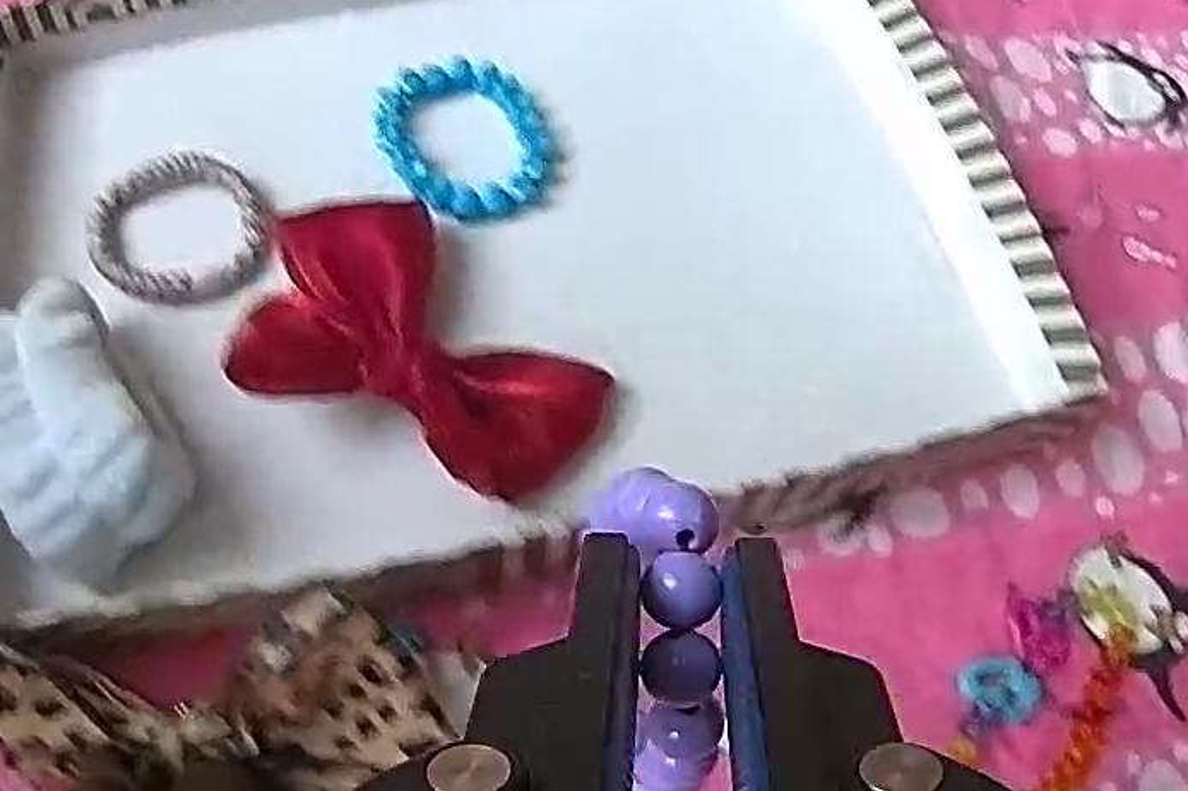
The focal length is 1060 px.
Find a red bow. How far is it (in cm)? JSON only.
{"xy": [509, 418], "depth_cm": 28.2}
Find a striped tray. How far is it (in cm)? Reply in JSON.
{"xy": [784, 226], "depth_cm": 34.7}
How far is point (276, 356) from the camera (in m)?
0.266
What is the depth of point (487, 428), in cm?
27.9
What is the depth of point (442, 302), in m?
0.316
